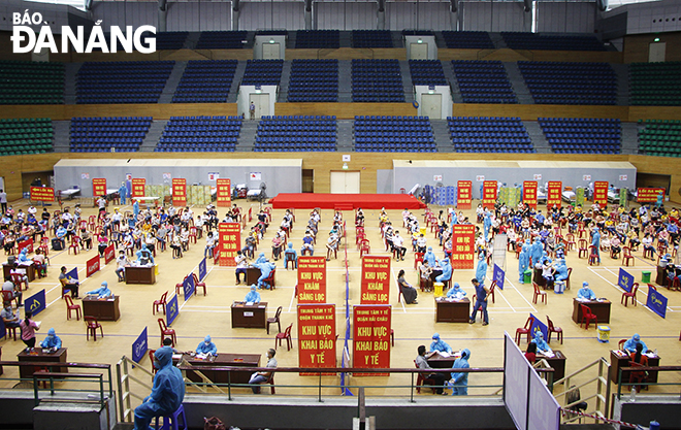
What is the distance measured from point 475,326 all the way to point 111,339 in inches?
443

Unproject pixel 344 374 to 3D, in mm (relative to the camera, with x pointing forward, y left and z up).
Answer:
(12719, -84, -3741)

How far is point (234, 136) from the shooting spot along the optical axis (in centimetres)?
4522

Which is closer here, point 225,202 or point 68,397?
point 68,397

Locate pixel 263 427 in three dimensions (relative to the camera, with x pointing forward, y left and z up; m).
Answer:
(10.68, 1.51, -4.17)

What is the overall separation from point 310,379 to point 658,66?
50.1 m

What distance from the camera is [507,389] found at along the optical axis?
31.6 ft

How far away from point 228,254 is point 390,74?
1327 inches

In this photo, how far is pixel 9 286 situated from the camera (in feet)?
59.4

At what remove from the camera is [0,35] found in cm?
4888

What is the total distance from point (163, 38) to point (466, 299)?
49737mm

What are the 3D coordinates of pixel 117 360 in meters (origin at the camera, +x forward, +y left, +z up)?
(14.91, 6.12, -3.99)

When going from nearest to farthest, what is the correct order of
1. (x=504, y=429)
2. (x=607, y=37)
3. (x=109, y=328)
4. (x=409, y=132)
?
(x=504, y=429) → (x=109, y=328) → (x=409, y=132) → (x=607, y=37)

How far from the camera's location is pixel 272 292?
20734 mm

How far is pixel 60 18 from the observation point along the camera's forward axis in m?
50.2

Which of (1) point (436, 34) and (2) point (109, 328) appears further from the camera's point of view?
(1) point (436, 34)

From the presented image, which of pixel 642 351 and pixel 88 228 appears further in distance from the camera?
pixel 88 228

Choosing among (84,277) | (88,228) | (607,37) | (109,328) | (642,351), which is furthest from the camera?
(607,37)

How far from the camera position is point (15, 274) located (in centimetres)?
2012

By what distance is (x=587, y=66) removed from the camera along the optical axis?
5259cm

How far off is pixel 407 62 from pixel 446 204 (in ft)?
66.2

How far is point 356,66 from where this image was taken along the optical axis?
176 ft

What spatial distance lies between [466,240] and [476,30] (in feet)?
139
